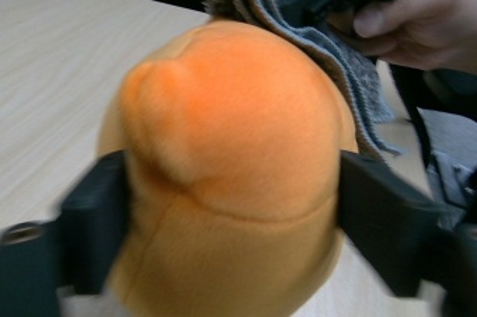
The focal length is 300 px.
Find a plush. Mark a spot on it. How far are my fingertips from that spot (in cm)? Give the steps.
Where the fingertips would meet: pixel (233, 166), depth ~ 11.2 cm
Plush: pixel (232, 117), depth ~ 7.5 cm
Forward = object depth - fingertip depth = 7.5 - 11.2 = -3.7 cm
Right of the fingertips ~ -0.4 cm
Down from the fingertips ~ -1.4 cm
Distance = sqrt(forward**2 + right**2 + down**2) = sqrt((-3.7)**2 + (-0.4)**2 + (-1.4)**2) = 4.0 cm
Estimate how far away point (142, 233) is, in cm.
8.1
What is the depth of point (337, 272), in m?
0.186
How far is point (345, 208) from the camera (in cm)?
8.7
